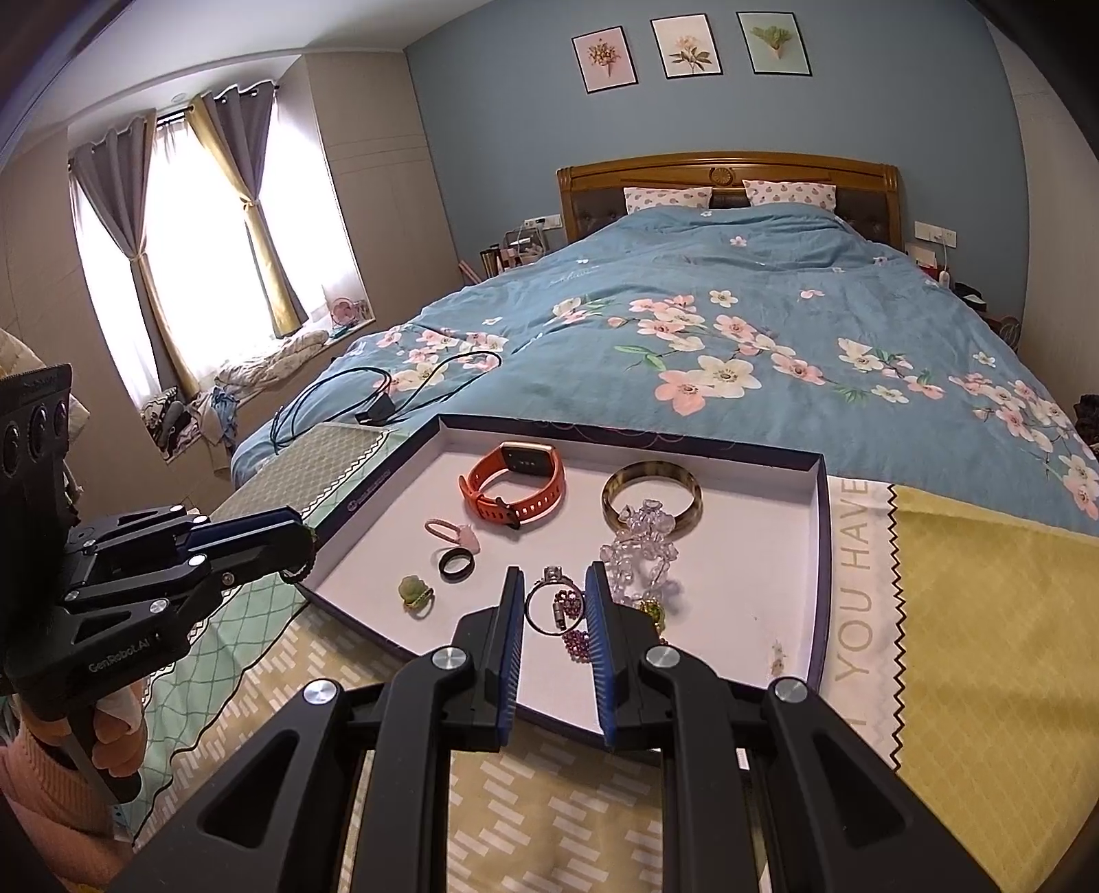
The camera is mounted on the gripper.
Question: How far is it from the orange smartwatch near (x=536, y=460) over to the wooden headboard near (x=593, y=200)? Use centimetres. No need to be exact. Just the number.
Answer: 220

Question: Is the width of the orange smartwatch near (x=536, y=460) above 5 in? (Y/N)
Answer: N

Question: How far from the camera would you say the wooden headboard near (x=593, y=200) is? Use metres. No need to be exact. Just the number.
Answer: 1.91

